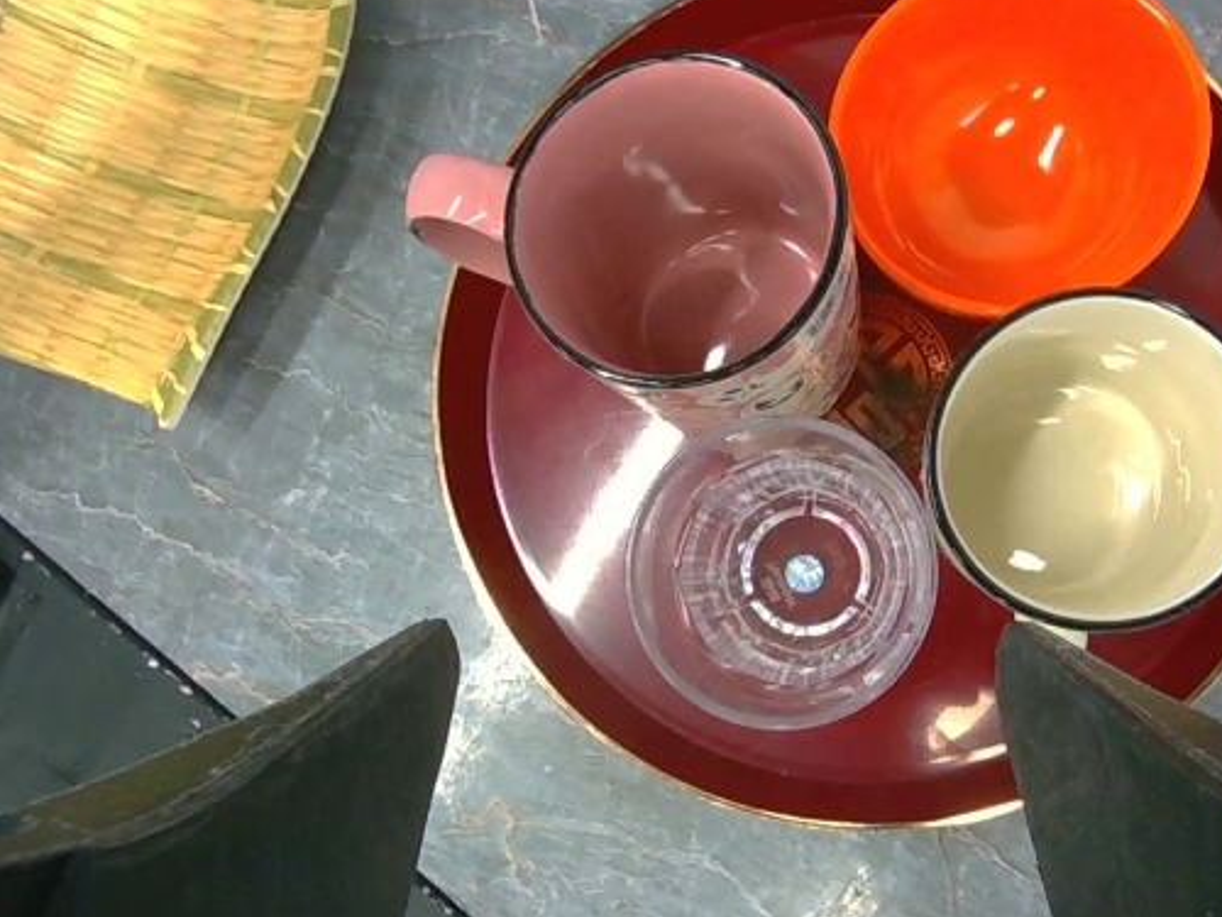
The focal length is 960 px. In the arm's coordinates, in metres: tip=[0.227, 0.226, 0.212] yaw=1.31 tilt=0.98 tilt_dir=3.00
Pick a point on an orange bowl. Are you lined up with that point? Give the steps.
Orange bowl: at (1022, 130)
Spot straight below the gripper: (820, 625)
Offset right in the image: about 0.071 m
Offset up in the image: about 0.159 m
Image right, in the arm's axes = (cos(yaw), sin(yaw)) = (cos(1.31), sin(1.31)) = (0.258, 0.966)
Image up, in the arm's axes = (-sin(yaw), cos(yaw)) = (-0.966, 0.258)
Move = offset right * image right + offset up * image up = 0.071 * (0.258, 0.966) + 0.159 * (-0.966, 0.258) = (-0.135, 0.110) m
Goal = tip + move = (0.227, 0.226) + (-0.135, 0.110) = (0.092, 0.336) m
Length of the move = sqrt((-0.135)^2 + 0.110^2) = 0.174 m
Lined up (within 0.02 m)? 0.174 >= 0.02, so no
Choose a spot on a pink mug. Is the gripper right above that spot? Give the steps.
Pink mug: at (683, 240)
Spot straight below the gripper: (820, 625)
Offset right in the image: about -0.042 m
Offset up in the image: about 0.132 m
Image right, in the arm's axes = (cos(yaw), sin(yaw)) = (cos(1.31), sin(1.31)) = (0.258, 0.966)
Image up, in the arm's axes = (-sin(yaw), cos(yaw)) = (-0.966, 0.258)
Move = offset right * image right + offset up * image up = -0.042 * (0.258, 0.966) + 0.132 * (-0.966, 0.258) = (-0.138, -0.007) m
Goal = tip + move = (0.227, 0.226) + (-0.138, -0.007) = (0.089, 0.219) m
Length of the move = sqrt((-0.138)^2 + (-0.007)^2) = 0.138 m
Lined up (within 0.02 m)? 0.138 >= 0.02, so no
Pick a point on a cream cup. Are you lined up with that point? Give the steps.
Cream cup: at (1105, 460)
Spot straight below the gripper: (820, 625)
Offset right in the image: about 0.097 m
Offset up in the image: about 0.055 m
Image right, in the arm's axes = (cos(yaw), sin(yaw)) = (cos(1.31), sin(1.31)) = (0.258, 0.966)
Image up, in the arm's axes = (-sin(yaw), cos(yaw)) = (-0.966, 0.258)
Move = offset right * image right + offset up * image up = 0.097 * (0.258, 0.966) + 0.055 * (-0.966, 0.258) = (-0.028, 0.108) m
Goal = tip + move = (0.227, 0.226) + (-0.028, 0.108) = (0.199, 0.334) m
Length of the move = sqrt((-0.028)^2 + 0.108^2) = 0.112 m
Lined up (within 0.02 m)? 0.112 >= 0.02, so no
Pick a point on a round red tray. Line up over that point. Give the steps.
Round red tray: at (570, 475)
Spot straight below the gripper: (820, 625)
Offset right in the image: about -0.093 m
Offset up in the image: about 0.056 m
Image right, in the arm's axes = (cos(yaw), sin(yaw)) = (cos(1.31), sin(1.31)) = (0.258, 0.966)
Image up, in the arm's axes = (-sin(yaw), cos(yaw)) = (-0.966, 0.258)
Move = offset right * image right + offset up * image up = -0.093 * (0.258, 0.966) + 0.056 * (-0.966, 0.258) = (-0.078, -0.075) m
Goal = tip + move = (0.227, 0.226) + (-0.078, -0.075) = (0.149, 0.151) m
Length of the move = sqrt((-0.078)^2 + (-0.075)^2) = 0.108 m
Lined up to begin with (within 0.02 m)? 0.108 >= 0.02, so no
